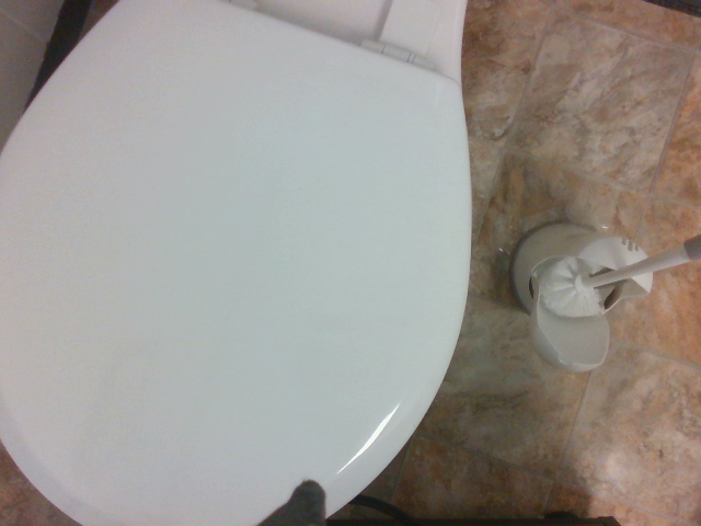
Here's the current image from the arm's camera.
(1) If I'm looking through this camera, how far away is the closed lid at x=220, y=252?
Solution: 46.5 centimetres.
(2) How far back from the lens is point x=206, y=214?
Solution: 46.9 centimetres.
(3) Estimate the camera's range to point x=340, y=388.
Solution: 46.0 centimetres.
